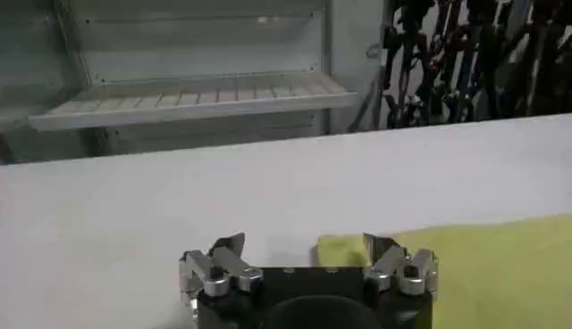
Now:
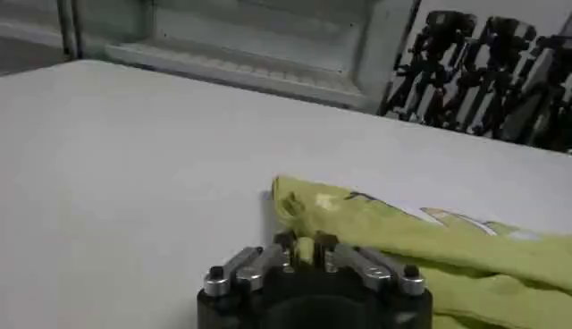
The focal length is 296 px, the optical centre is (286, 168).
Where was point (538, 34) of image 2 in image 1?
out of view
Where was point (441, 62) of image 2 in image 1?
[421, 31]
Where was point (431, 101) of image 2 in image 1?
[423, 78]
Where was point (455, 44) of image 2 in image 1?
[434, 7]
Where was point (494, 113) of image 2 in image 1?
[484, 70]
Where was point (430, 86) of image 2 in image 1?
[416, 61]
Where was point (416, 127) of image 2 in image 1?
[451, 132]
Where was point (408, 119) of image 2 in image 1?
[402, 105]
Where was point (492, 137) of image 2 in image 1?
[489, 95]
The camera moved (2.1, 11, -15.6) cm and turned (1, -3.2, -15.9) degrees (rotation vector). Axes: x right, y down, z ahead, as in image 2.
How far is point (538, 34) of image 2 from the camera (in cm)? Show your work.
In image 1: out of view, so can't triangulate
Depth by eye ≈ 149.6 cm
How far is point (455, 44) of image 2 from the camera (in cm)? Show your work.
In image 1: (434, 7)
Lens distortion: small
Without the rotation = (434, 7) rotated by (-1, 3.2, 15.9) degrees = (493, 58)
Disparity in x = 493 - 455 = 38 px
Pixels from centre = 493 - 286 = 207 px
Depth = (focal length * move right - pixels from centre * move ahead) / disparity = (296 * 2.1 - 207 * (-15.6)) / 38 = (621.6 - (-3229.2)) / 38 = 3850.8 / 38 = 101.3 cm
